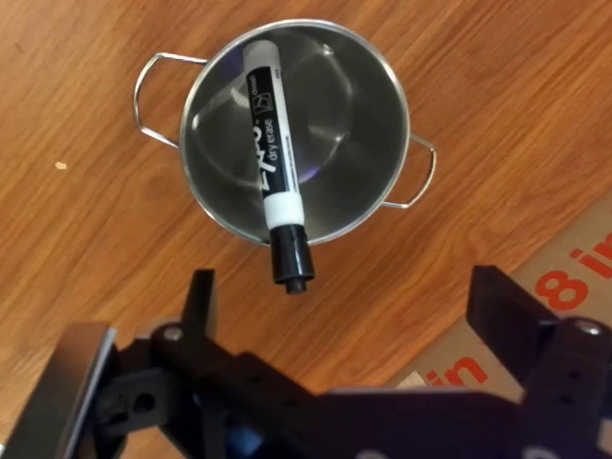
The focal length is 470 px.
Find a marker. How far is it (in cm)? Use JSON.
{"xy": [272, 134], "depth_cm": 19.5}
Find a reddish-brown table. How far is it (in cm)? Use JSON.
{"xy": [14, 255], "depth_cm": 26.5}
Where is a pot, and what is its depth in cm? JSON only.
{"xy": [353, 127], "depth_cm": 24.4}
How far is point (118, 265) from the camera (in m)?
0.277
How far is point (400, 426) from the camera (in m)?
0.082
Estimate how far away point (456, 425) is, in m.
0.089
